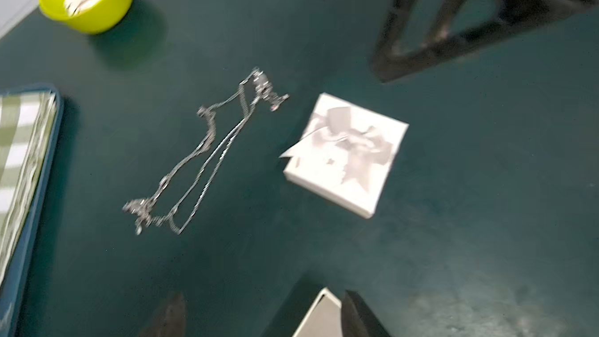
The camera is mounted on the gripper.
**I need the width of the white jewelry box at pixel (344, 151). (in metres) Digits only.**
0.073

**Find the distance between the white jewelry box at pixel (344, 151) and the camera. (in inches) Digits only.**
9.6

